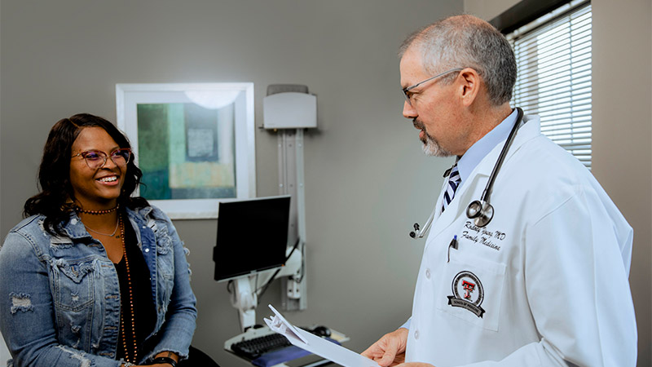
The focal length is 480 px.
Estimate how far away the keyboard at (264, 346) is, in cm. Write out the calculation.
Endpoints: (235, 354), (283, 336)
Real size ≈ 24.2 cm
Size in the image = √((283 − 235)² + (354 − 336)²) = 51 px
Distance = focal length × real size / size in the image = 480 × 24.2 / 51 = 227.8 cm
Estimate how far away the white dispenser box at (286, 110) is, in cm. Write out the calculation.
Endpoints: (263, 110), (317, 110)
Real size ≈ 30.7 cm
Size in the image = 317 − 263 = 54 px
Distance = focal length × real size / size in the image = 480 × 30.7 / 54 = 272.9 cm
